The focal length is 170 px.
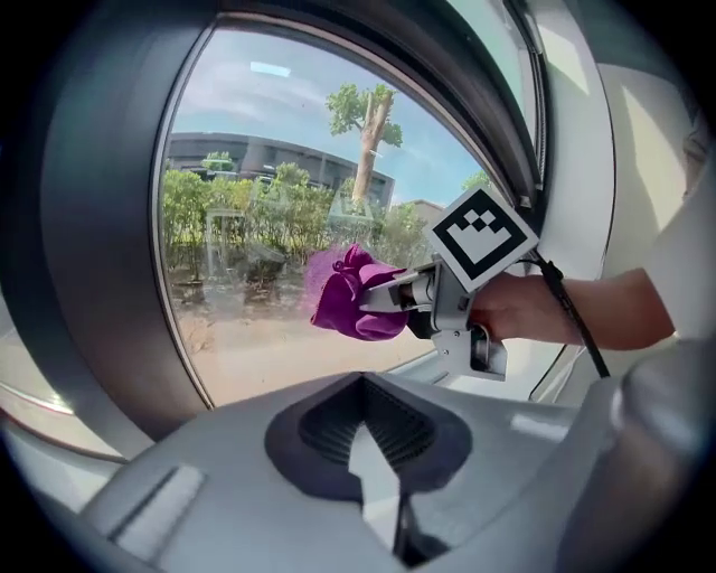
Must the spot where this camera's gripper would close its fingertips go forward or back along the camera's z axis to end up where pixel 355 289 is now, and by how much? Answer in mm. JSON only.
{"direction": "forward", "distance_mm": 88}

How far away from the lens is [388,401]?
78mm

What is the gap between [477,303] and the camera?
0.126m

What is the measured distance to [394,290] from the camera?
16.8 cm

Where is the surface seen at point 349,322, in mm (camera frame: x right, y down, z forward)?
(-10, 43, 205)

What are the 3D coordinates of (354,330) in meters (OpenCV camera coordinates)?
(-0.005, 0.054, 0.208)

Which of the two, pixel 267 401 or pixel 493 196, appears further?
pixel 493 196

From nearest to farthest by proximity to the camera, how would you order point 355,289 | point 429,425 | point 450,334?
1. point 429,425
2. point 450,334
3. point 355,289

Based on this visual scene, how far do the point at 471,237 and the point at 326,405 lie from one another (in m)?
0.140

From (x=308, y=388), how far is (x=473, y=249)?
0.139 metres

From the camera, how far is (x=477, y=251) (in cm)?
10.5

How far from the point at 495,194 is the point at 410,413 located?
0.152 metres

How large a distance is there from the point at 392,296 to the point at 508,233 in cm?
11.5

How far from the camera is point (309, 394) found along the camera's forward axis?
2.90 inches

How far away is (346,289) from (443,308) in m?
0.110

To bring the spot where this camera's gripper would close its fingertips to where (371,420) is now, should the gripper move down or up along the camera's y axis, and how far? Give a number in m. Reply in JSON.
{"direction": "down", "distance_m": 0.033}

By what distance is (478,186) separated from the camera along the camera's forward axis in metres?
0.103

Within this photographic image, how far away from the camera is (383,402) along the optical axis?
82 millimetres

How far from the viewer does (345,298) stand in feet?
0.658

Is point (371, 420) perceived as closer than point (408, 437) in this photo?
No

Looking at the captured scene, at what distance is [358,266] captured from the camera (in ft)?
0.689

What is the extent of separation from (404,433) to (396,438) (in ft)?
0.036

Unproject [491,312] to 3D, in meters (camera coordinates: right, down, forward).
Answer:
(0.116, 0.021, 0.123)

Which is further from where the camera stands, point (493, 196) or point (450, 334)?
point (450, 334)

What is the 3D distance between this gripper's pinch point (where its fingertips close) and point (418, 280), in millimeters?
88

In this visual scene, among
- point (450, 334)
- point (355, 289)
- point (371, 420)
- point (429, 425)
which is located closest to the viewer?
point (429, 425)

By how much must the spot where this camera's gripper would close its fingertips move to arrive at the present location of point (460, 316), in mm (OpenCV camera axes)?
(71, -32, 8)
